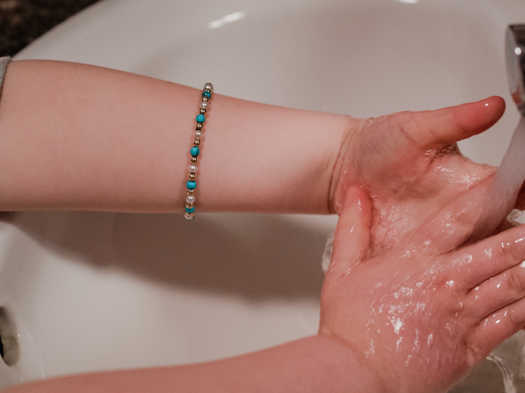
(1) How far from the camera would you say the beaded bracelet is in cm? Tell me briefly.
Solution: Around 28.3 centimetres.
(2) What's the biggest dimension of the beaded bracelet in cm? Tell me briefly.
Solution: 5.2 centimetres, roughly.
